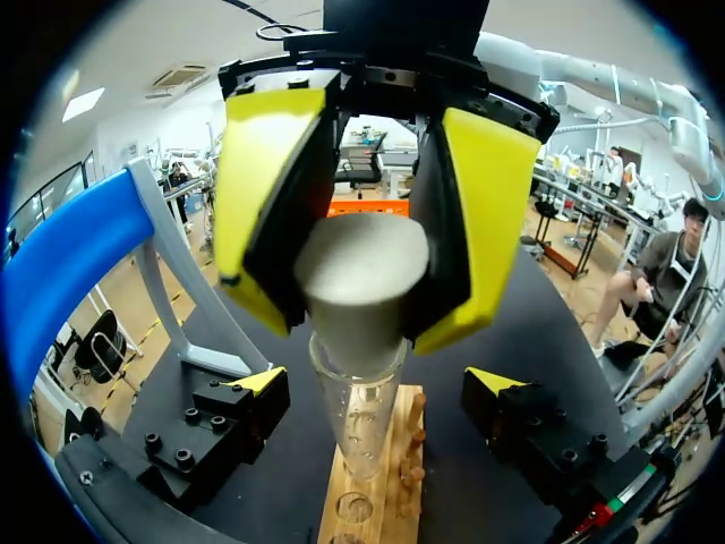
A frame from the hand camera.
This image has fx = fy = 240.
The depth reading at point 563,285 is 1.6 m.
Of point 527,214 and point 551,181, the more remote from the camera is point 527,214.
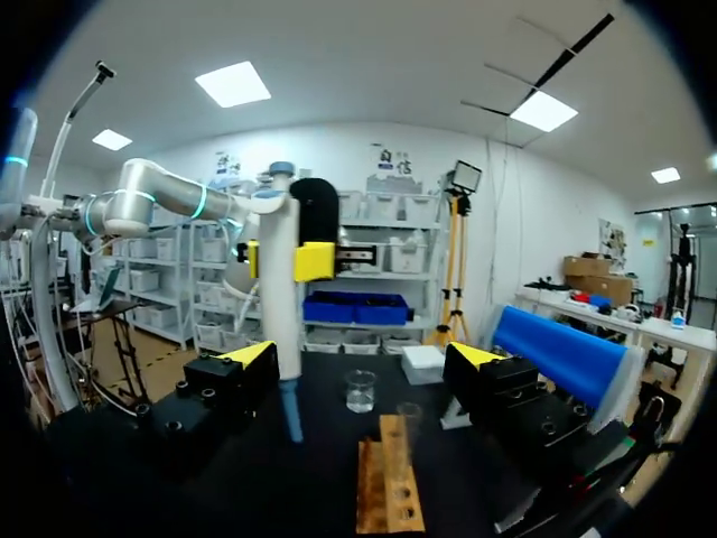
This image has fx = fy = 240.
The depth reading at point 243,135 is 2.4 m.
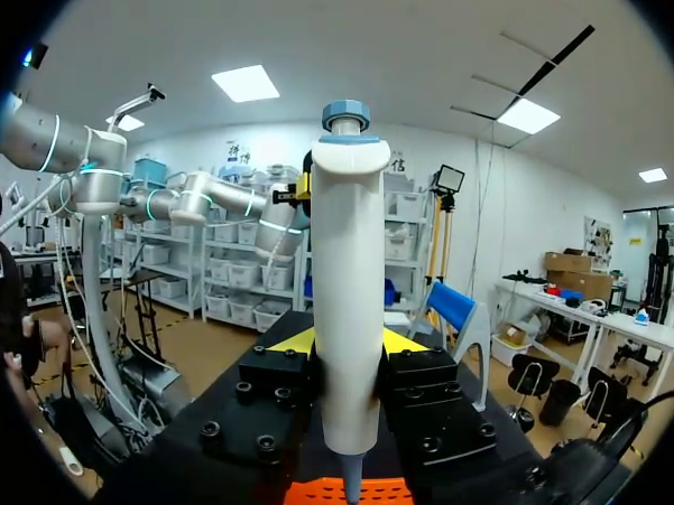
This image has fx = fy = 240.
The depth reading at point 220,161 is 2.9 m.
